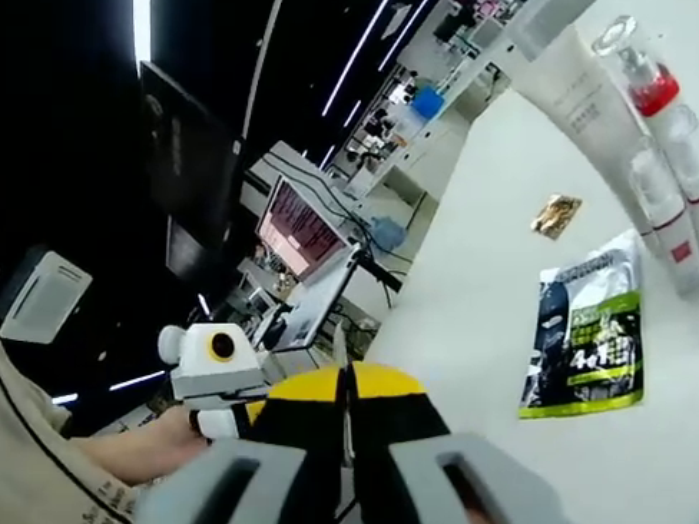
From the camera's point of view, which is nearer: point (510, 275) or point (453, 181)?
point (510, 275)

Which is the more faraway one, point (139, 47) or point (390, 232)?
point (390, 232)

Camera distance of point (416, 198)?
3.8 m

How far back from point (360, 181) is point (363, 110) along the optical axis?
1.3 m

